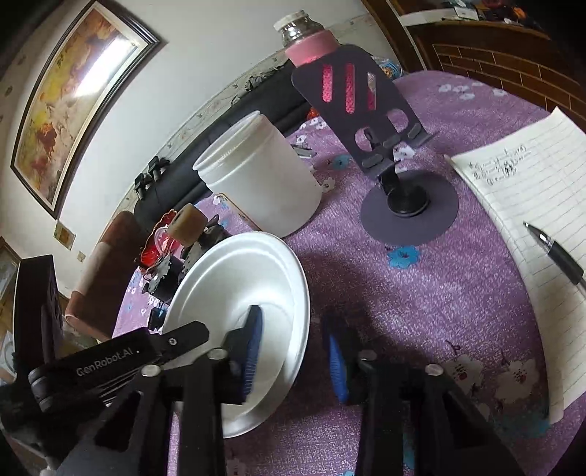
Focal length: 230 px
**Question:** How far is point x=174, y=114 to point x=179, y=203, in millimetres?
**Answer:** 611 mm

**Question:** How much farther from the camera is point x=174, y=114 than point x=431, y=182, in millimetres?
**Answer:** 960 mm

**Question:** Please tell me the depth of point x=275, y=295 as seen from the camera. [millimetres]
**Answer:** 145 mm

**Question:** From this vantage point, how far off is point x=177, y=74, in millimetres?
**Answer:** 933 mm

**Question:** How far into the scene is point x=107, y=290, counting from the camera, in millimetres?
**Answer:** 1058 mm

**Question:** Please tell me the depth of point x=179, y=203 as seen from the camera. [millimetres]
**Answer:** 1249 mm

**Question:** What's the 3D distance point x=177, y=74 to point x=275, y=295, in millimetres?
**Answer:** 1540 mm

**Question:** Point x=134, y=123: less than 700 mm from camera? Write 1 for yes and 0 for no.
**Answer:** 0

